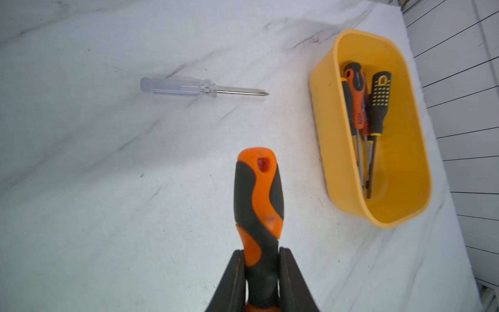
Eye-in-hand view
**Question:** Assess: is the storage box located at (329, 151) too wide for a finger spread of 30 cm?
[A] No
[B] Yes
**Answer:** A

**Question:** For the orange-and-black screwdriver located at (259, 194) to reach the storage box located at (329, 151), which depth direction relative to the camera is needed: farther or closer?
[A] farther
[B] closer
**Answer:** A

**Question:** State which way the storage box located at (329, 151) must move sideways for it to be horizontally centred in the photo.
[A] left
[B] right
**Answer:** A

